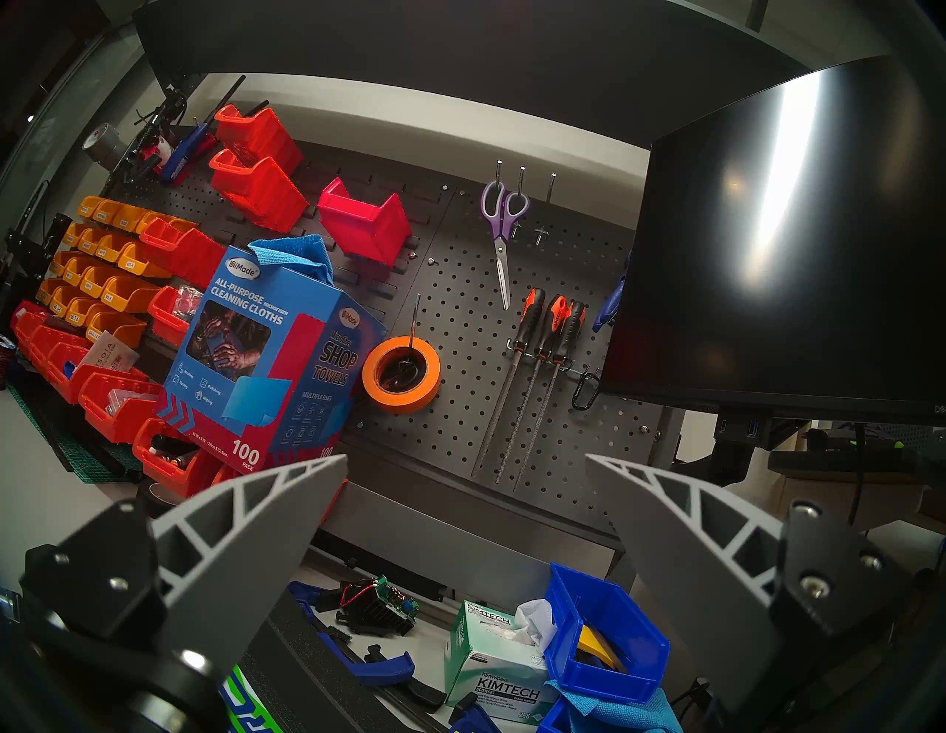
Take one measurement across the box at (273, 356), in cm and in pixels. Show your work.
Actual size ≈ 23.4 cm
Edge pixels: (227, 463), (309, 277)
Apparent size = √((309 - 227)² + (463 - 277)²) = 203 px
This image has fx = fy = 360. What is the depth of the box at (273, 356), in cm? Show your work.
Distance = focal length × actual size / apparent size = 360 × 23.4 / 203 = 41.5 cm
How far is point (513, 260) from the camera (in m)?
0.62
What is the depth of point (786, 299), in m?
0.24
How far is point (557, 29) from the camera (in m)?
0.47
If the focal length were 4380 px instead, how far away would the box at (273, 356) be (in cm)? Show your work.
Distance = focal length × actual size / apparent size = 4380 × 23.4 / 203 = 504.9 cm
